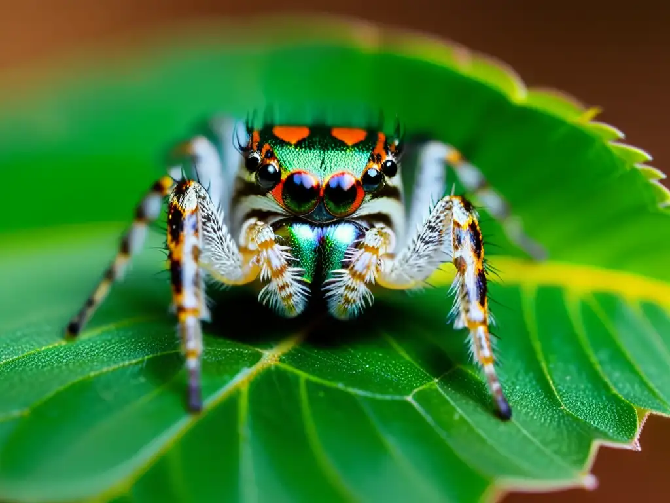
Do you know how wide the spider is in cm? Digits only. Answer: 1.0
